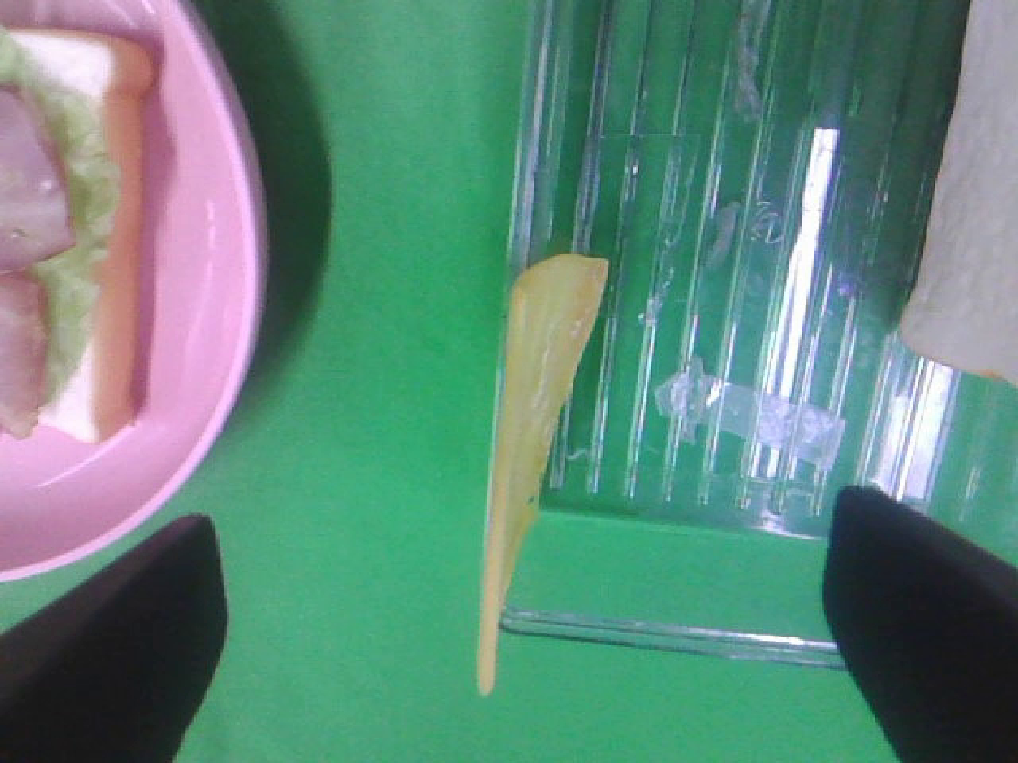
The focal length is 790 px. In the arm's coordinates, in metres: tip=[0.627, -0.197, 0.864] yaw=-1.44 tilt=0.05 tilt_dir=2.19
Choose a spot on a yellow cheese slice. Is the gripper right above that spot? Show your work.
Yellow cheese slice: at (532, 396)
Spot straight below the gripper: (515, 394)
Offset right in the image ≈ 0.004 m
Offset up in the image ≈ -0.003 m
Image right, in the arm's axes = (cos(yaw), sin(yaw)) = (cos(-1.44), sin(-1.44)) = (0.130, -0.991)
Image up, in the arm's axes = (-sin(yaw), cos(yaw)) = (0.991, 0.130)
Move = offset right · image right + offset up · image up = 0.004 · (0.130, -0.991) + (-0.003) · (0.991, 0.130) = (-0.002, -0.004) m
New position = tip + move = (0.627, -0.197) + (-0.002, -0.004) = (0.625, -0.201) m
Distance to move = √((-0.002)² + (-0.004)²) = 0.004 m
Lined up (within 0.02 m)? 0.004 < 0.02, so yes
